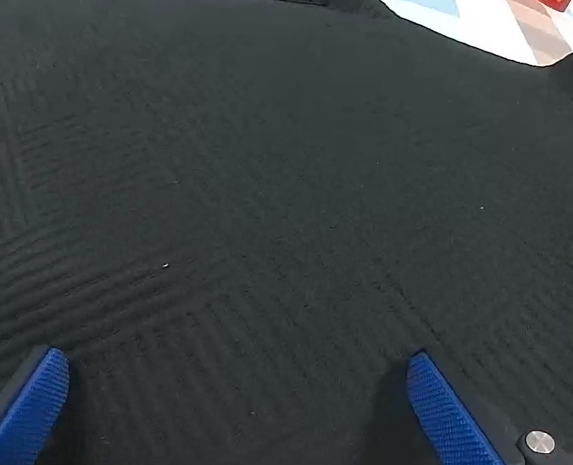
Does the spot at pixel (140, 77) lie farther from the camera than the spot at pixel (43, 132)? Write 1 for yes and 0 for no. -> 1
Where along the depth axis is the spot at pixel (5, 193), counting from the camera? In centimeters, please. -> 14.6
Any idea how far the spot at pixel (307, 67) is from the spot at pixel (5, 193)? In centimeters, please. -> 16.0
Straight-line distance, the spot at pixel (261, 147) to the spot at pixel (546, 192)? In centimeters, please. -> 14.3
